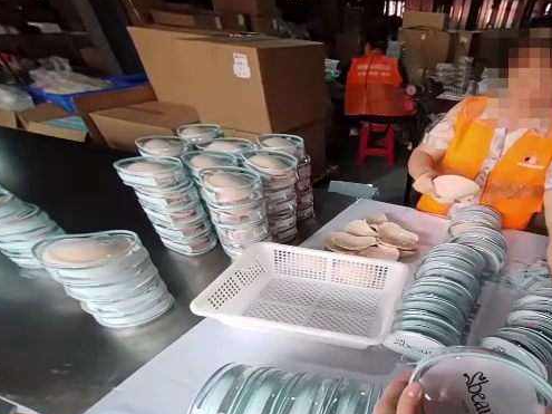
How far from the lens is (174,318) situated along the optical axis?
927mm

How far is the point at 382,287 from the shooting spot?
0.864 m

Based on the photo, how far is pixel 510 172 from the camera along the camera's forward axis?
0.961 meters

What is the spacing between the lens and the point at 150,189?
106.9 cm

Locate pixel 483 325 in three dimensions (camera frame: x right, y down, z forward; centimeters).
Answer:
(46.6, 35.0, 67.7)

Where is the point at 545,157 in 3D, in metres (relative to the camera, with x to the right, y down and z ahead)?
(0.726, -0.201, 0.884)

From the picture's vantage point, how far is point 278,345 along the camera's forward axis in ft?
2.333

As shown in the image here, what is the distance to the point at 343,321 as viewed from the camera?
0.779 meters

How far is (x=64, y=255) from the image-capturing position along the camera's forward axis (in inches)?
32.33

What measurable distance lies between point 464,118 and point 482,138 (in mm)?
92

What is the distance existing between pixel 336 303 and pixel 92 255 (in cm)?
51.6

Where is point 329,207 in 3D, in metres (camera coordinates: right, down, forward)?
(0.218, 0.000, 1.479)

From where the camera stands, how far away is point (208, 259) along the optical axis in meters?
1.234

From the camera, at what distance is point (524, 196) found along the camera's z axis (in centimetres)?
98.1
